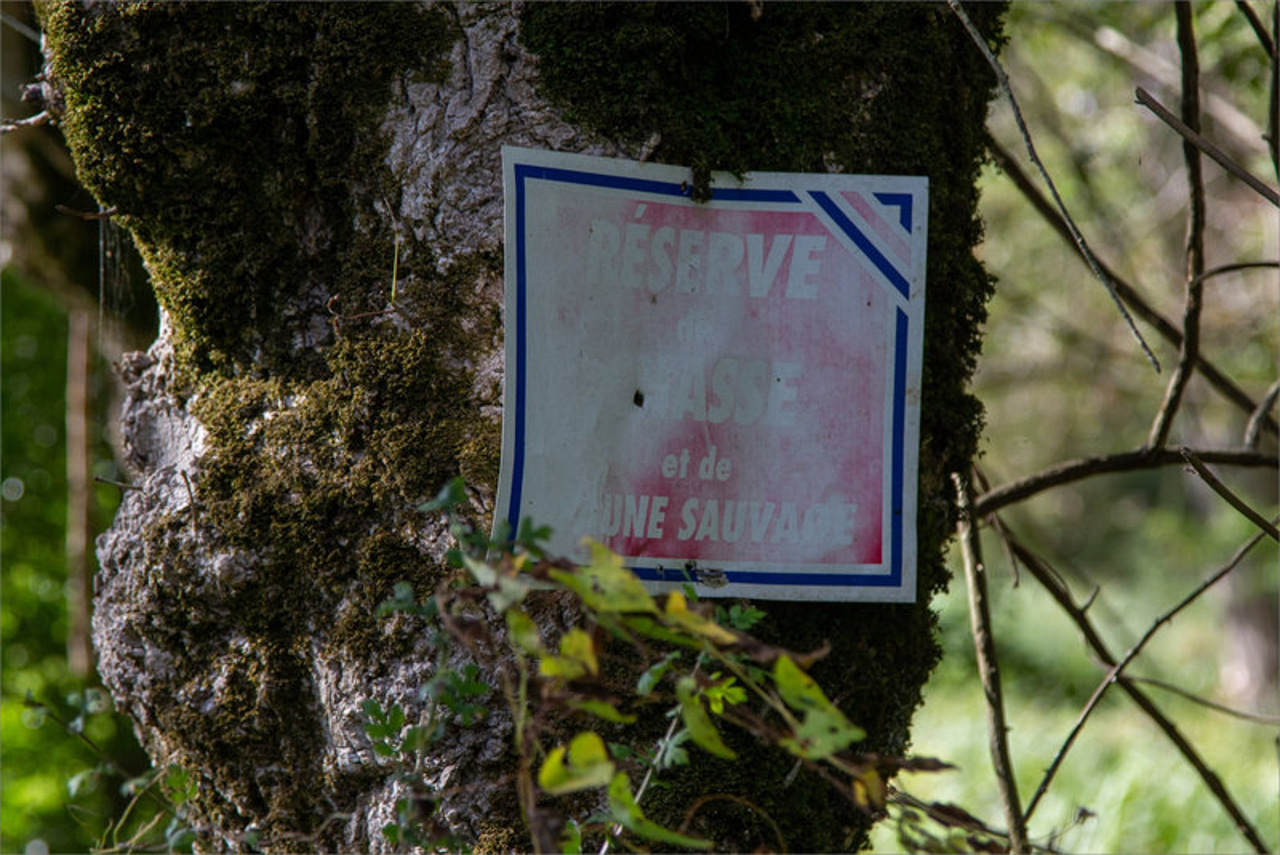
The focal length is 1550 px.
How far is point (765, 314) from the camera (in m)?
1.329
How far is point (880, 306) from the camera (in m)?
1.344
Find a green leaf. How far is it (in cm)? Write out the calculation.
Location: (813, 713)
Edge pixels: (778, 657), (836, 751)
Size in the image = √((836 − 778)² + (751 − 657)²) = 110 px
Physical size ≈ 7.0 cm
Distance = focal length × physical size / size in the image = 1550 × 7.0 / 110 = 98.6 cm
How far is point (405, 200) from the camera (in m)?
1.311
